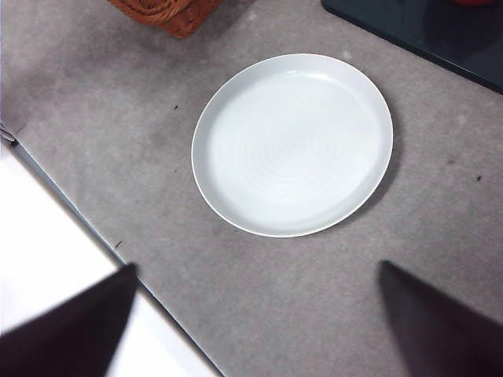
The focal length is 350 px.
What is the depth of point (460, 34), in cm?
32.8
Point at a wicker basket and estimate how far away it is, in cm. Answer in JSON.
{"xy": [178, 16], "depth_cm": 38.4}
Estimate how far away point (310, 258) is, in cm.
30.0
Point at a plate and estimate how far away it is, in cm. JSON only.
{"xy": [292, 141], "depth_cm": 33.8}
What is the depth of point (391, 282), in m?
0.110
